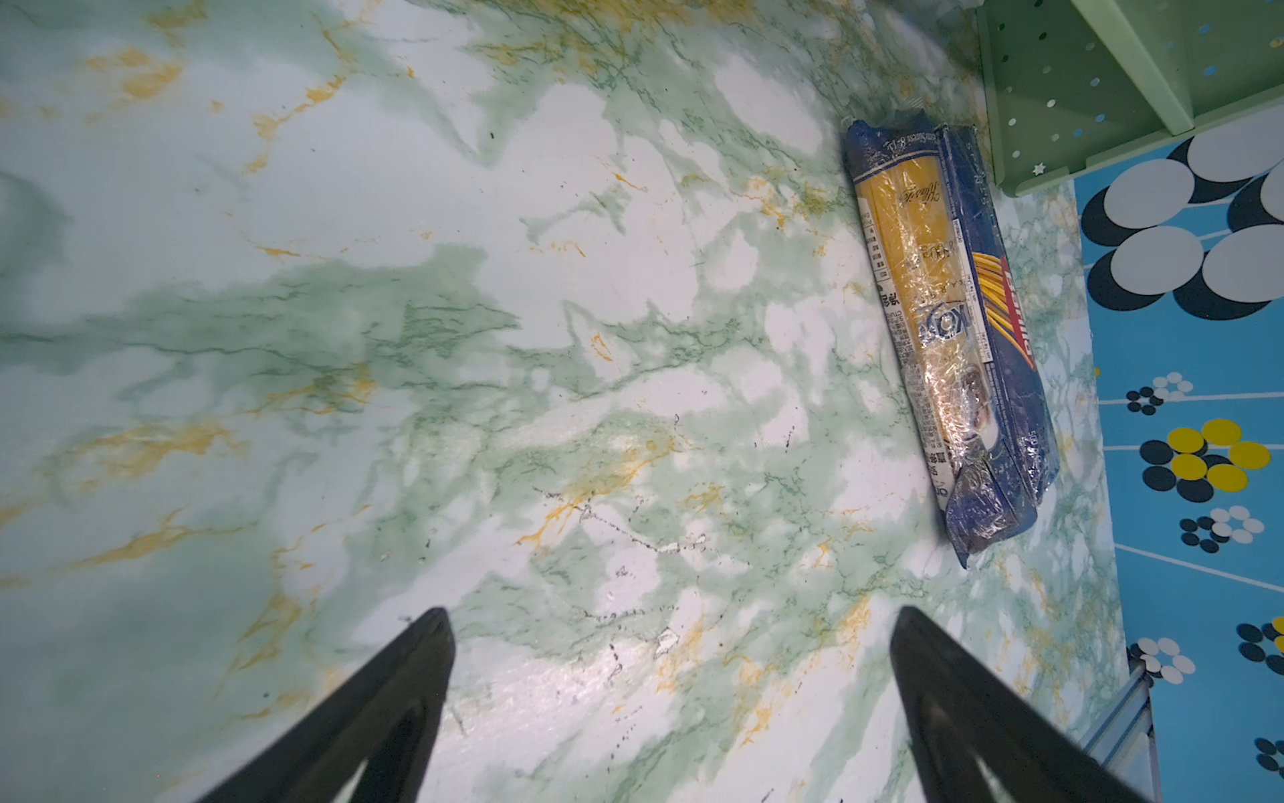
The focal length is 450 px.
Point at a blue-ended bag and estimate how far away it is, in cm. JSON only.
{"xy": [917, 312], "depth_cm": 29.0}
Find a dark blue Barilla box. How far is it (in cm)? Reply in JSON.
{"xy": [1008, 332], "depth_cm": 31.7}
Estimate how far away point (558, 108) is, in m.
0.18
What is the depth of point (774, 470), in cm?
23.5
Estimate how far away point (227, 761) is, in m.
0.12
